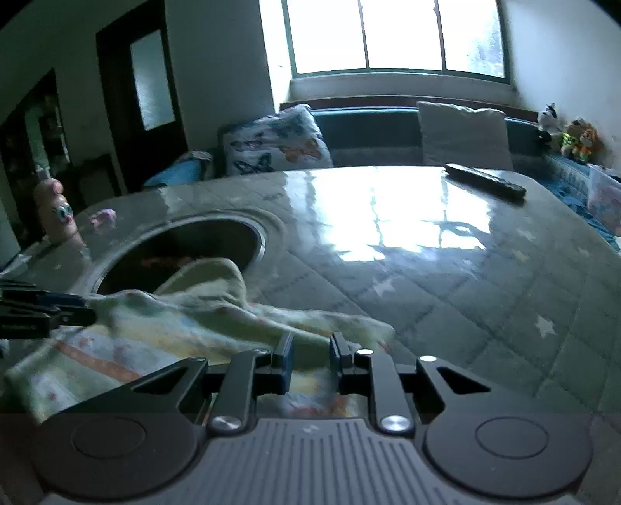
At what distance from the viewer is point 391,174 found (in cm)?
50.7

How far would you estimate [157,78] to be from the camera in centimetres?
200.5

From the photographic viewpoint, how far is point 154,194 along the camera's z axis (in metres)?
0.626

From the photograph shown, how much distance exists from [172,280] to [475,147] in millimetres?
1797

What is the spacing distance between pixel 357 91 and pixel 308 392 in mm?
2599

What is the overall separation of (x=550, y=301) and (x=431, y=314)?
0.123 metres

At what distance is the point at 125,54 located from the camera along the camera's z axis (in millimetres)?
1753

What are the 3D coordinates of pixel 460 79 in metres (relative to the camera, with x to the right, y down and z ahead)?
(1.326, -1.672, 1.886)

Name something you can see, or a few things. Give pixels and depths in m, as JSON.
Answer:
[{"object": "black remote", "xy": [485, 181], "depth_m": 0.414}, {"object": "table", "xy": [466, 272], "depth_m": 0.242}, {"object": "garment", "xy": [175, 323], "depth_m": 0.200}]

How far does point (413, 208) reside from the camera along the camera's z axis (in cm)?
37.0

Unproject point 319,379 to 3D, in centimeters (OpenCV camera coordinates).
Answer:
(0.5, 6.4, 15.7)

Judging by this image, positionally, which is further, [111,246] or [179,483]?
[111,246]

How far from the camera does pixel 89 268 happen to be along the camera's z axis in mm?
348

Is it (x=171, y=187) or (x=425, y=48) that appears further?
(x=425, y=48)

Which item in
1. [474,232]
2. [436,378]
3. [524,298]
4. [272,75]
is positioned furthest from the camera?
[272,75]

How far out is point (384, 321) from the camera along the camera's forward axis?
0.679 ft

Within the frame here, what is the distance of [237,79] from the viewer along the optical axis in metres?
1.710

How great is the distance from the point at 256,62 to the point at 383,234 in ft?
6.509
